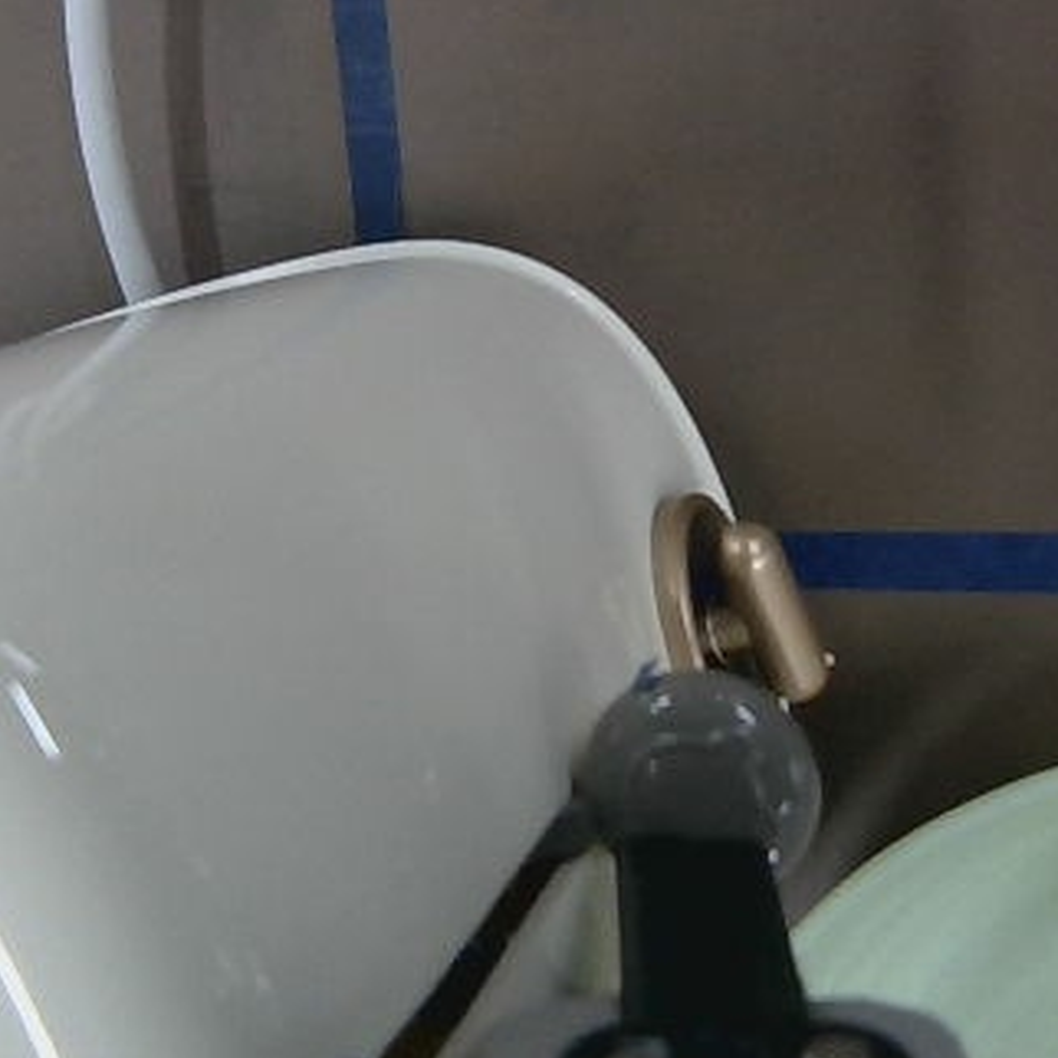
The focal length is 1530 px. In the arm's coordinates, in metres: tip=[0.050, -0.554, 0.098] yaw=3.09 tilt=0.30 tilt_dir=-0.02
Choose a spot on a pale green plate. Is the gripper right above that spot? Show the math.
Pale green plate: at (1049, 918)
Going straight down, the gripper lands at: (829, 656)
Gap right in the picture ≈ 0.036 m
Gap up in the picture ≈ -0.040 m
Picture right, in the arm's axes = (cos(yaw), sin(yaw)) = (cos(3.09), sin(3.09)) = (-0.999, 0.052)
Picture up, in the arm's axes = (-sin(yaw), cos(yaw)) = (-0.052, -0.999)
Move = gap right × picture right + gap up × picture up = 0.036 × (-0.999, 0.052) + (-0.040) × (-0.052, -0.999) = (-0.034, 0.042) m
Target = tip + move = (0.050, -0.554) + (-0.034, 0.042) = (0.016, -0.512) m
Length of the move = √((-0.034)² + 0.042²) = 0.054 m
Lined up (within 0.02 m)? 0.054 ≥ 0.02, so no
